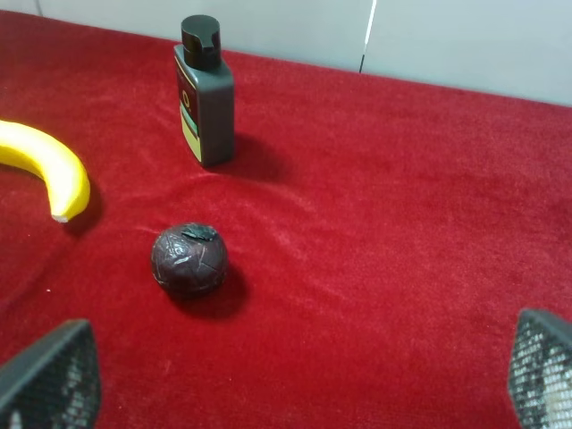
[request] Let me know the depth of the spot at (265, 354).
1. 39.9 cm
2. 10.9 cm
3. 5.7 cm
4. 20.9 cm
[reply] 1.
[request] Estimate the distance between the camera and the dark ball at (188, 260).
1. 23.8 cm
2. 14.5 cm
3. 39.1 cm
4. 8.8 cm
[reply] 3.
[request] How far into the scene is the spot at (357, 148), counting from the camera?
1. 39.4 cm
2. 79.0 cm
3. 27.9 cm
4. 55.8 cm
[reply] 4.
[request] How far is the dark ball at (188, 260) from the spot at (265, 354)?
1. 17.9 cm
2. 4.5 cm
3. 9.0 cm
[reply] 3.
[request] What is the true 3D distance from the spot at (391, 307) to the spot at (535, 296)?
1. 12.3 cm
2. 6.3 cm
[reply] 1.
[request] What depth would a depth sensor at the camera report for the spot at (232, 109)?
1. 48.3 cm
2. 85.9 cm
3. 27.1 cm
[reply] 1.
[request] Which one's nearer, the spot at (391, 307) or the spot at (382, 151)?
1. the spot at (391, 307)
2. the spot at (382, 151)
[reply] 1.
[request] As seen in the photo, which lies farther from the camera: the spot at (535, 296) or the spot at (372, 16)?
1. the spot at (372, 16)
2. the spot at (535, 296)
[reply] 1.
